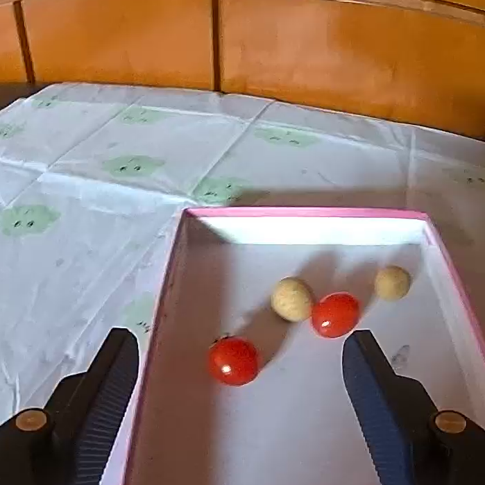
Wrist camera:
What is the depth value of the red tomato at 232,358? Measure in m. Answer in JSON.
Answer:
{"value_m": 0.217}
Teleop here, how wide is the red tomato at 232,358 so I can set the jaws? Measure in m. Answer in JSON.
Answer:
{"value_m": 0.027}
